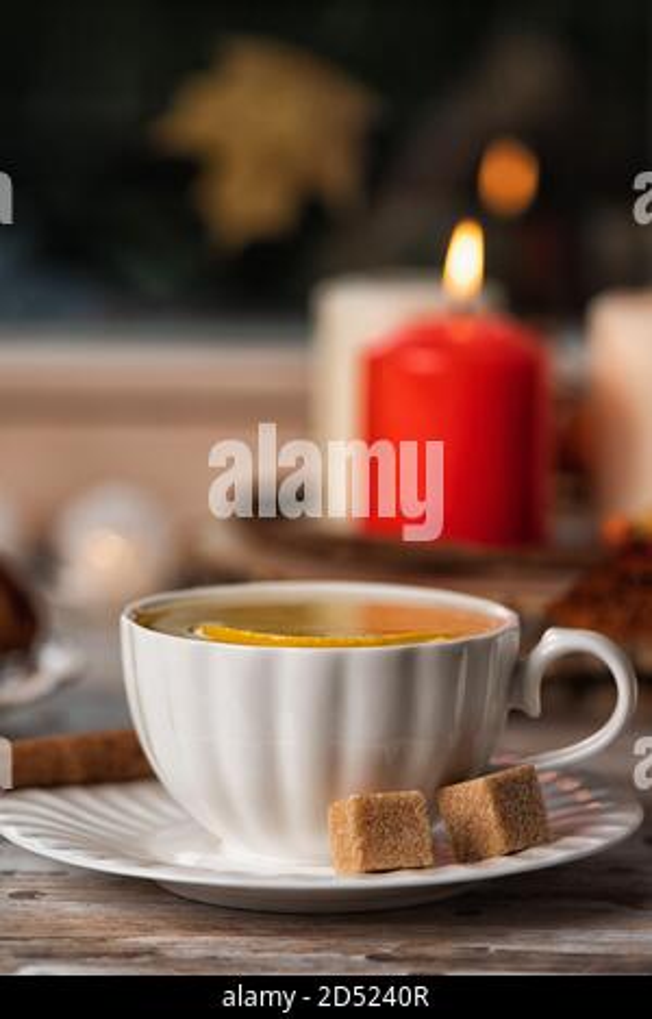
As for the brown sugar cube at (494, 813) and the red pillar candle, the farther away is the red pillar candle.
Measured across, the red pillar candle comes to 6.2 cm.
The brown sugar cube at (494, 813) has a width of 1.9 cm.
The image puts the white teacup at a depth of 63.2 cm.
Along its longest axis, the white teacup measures 11.9 cm.
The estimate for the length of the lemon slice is 6.2 cm.
